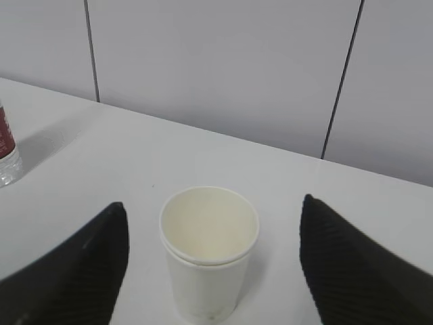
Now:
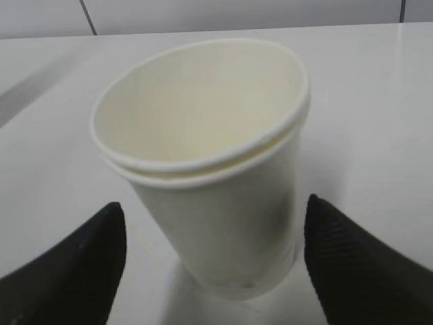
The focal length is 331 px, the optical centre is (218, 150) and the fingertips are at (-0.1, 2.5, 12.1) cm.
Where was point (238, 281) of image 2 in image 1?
[207, 315]
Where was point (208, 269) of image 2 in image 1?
[193, 306]
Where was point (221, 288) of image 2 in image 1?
[196, 316]
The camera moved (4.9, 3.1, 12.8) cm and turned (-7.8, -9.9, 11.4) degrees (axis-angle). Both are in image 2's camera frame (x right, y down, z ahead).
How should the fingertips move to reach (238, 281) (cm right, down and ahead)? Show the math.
Same point in image 1: (207, 315)
Lens distortion: small
Corrected for the turn = (207, 315) rotated by (7.8, 9.9, -11.4) degrees = (291, 258)
Shift in x = 291 - 238 = 53 px
Pixels from centre = 291 - 218 = 73 px
Depth = (focal length · move right - pixels from centre · move ahead) / shift = (331 · 4.9 - 73 · 12.8) / 53 = (1621.9 - 934.4) / 53 = 687.5 / 53 = 13.0 cm
Right of the camera = (x - centre x) · depth / focal length = (238 - 218) · 13.0 / 331 = 0.8 cm
Down from the camera = (y - centre y) · depth / focal length = (281 - 150) · 13.0 / 331 = 5.1 cm
From the fingertips = (right, down, depth) - fingertips = (0.8, 5.1, 13.0) - (-0.1, 2.5, 12.1) = (0.9, 2.6, 0.9) cm
Between the fingers? no
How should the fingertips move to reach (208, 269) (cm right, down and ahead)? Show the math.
Same point in image 1: (193, 306)
Lens distortion: small
Corrected for the turn = (193, 306) rotated by (7.8, 9.9, -11.4) degrees = (276, 251)
Shift in x = 276 - 208 = 68 px
Pixels from centre = 276 - 218 = 58 px
Depth = (focal length · move right - pixels from centre · move ahead) / shift = (331 · 4.9 - 58 · 12.8) / 68 = (1621.9 - 742.4) / 68 = 879.5 / 68 = 12.9 cm
Right of the camera = (x - centre x) · depth / focal length = (208 - 218) · 12.9 / 331 = -0.4 cm
Down from the camera = (y - centre y) · depth / focal length = (269 - 150) · 12.9 / 331 = 4.6 cm
From the fingertips = (right, down, depth) - fingertips = (-0.4, 4.6, 12.9) - (-0.1, 2.5, 12.1) = (-0.3, 2.1, 0.8) cm
Between the fingers? no
